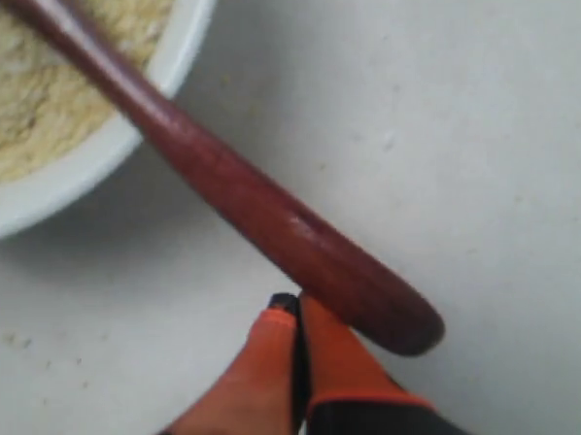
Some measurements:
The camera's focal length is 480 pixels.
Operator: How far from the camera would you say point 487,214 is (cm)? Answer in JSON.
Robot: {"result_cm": 16.9}
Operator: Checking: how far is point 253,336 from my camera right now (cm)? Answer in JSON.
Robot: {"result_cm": 9.6}
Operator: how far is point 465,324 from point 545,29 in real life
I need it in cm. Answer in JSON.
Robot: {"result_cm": 10.5}
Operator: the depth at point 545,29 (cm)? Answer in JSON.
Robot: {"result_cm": 15.2}
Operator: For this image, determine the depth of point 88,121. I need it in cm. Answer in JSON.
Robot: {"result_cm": 9.8}
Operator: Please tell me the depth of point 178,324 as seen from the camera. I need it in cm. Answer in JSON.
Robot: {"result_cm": 16.5}
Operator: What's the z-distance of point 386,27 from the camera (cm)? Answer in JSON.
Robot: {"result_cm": 14.6}
